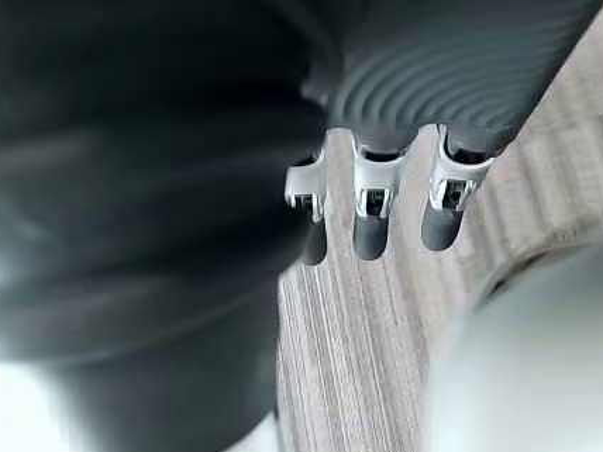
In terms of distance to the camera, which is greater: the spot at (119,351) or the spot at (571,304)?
The spot at (571,304)
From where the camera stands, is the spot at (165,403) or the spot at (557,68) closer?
The spot at (165,403)
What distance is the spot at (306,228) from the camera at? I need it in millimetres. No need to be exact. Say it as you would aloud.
Sixty-nine millimetres
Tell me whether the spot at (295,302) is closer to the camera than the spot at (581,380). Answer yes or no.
No
